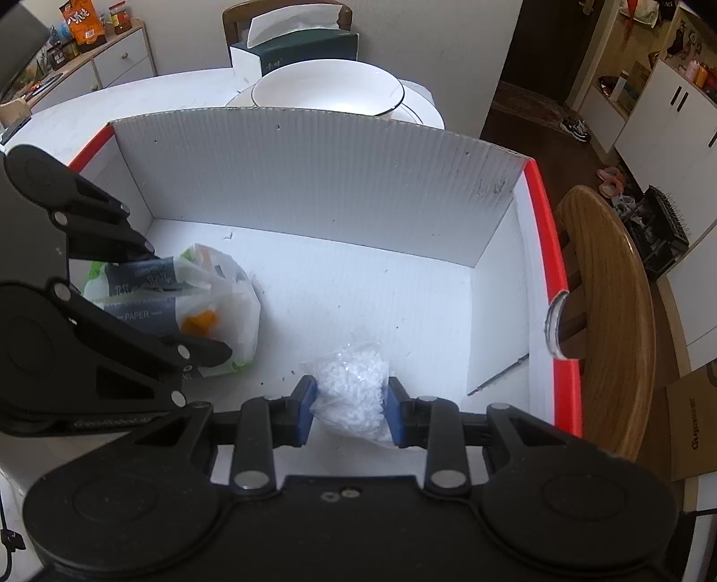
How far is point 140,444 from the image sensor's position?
0.063 m

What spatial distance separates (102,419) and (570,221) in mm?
428

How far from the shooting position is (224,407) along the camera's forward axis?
0.184 metres

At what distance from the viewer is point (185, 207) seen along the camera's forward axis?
23.2cm

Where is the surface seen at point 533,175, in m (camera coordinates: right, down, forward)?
(0.093, -0.067, 0.144)

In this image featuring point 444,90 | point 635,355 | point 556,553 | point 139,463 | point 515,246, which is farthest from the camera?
point 444,90

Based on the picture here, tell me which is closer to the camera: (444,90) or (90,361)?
(90,361)

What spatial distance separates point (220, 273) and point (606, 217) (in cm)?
35.0

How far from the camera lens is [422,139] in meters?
0.157

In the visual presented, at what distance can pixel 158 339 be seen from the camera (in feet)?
0.418

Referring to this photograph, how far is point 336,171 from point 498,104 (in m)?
2.322

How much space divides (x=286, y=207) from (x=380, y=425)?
158 mm

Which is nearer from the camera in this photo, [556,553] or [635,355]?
[556,553]

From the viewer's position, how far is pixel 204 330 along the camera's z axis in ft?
0.507

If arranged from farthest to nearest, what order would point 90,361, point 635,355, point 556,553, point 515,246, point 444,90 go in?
point 444,90, point 635,355, point 515,246, point 90,361, point 556,553

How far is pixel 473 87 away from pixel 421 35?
258 millimetres

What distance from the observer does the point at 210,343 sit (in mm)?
153

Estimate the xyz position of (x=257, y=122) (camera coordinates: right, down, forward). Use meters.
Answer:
(-0.053, -0.104, 0.163)

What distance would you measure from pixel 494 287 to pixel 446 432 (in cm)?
13.4

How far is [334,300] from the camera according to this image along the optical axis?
22.2cm

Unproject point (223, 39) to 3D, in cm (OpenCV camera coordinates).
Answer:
(-44.7, -92.7, 81.7)

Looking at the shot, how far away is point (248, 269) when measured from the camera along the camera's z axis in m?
0.230

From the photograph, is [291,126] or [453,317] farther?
[453,317]
